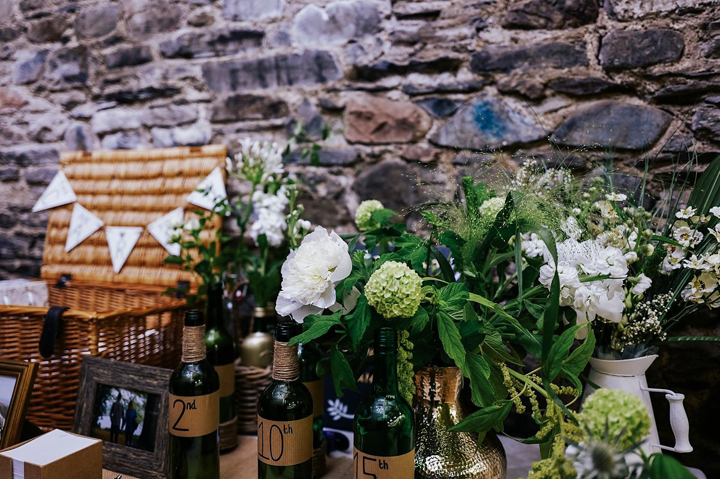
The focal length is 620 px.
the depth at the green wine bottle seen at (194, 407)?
The green wine bottle seen at (194, 407) sits about 93 centimeters away.
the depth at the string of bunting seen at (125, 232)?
The string of bunting seen at (125, 232) sits about 150 centimeters away.
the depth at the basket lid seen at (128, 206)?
The basket lid seen at (128, 206) sits about 151 centimeters away.
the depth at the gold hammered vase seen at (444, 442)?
The gold hammered vase seen at (444, 442) sits about 87 centimeters away.
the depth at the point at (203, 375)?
The point at (203, 375) sits about 94 centimeters away.
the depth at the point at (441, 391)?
The point at (441, 391) sits about 90 centimeters away.
